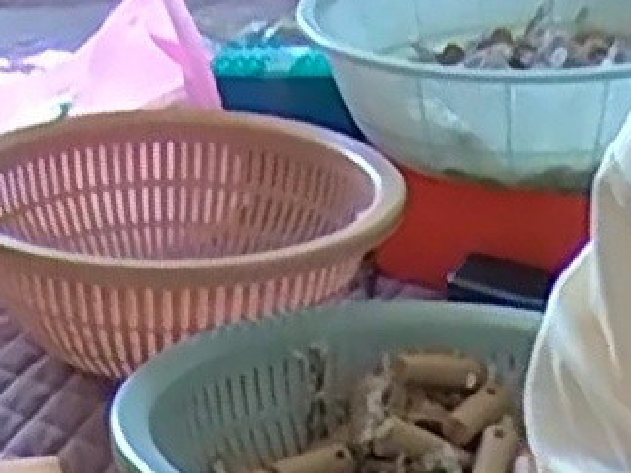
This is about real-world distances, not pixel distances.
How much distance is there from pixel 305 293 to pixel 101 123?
10.01 inches

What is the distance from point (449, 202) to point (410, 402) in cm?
22.1

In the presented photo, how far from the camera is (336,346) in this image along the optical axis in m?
0.746

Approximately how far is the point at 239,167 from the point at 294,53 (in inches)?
6.01

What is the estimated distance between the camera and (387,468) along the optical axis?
2.283 feet

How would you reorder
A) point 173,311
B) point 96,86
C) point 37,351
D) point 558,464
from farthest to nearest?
point 96,86 → point 37,351 → point 173,311 → point 558,464

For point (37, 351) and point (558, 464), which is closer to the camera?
point (558, 464)

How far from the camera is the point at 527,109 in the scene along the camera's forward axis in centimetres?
85.6

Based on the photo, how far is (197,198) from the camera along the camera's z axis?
0.947m

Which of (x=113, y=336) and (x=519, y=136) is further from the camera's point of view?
(x=519, y=136)

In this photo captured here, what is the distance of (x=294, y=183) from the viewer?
95.6cm

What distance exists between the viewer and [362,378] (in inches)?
29.53

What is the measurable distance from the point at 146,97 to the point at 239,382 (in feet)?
1.322

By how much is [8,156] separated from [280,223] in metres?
0.197

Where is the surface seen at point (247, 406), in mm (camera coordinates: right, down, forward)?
(-36, 91, 730)

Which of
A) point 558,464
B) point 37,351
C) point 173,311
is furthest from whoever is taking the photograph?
point 37,351

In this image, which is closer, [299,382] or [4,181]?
[299,382]

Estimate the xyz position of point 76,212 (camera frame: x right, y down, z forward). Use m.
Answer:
(-0.162, -0.016, 0.918)

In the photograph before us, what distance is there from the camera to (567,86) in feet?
2.791

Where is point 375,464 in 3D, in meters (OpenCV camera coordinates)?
(0.030, 0.114, 0.695)

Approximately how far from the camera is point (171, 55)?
1.069 meters

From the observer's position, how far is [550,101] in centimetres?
85.5

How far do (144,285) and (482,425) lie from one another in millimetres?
189
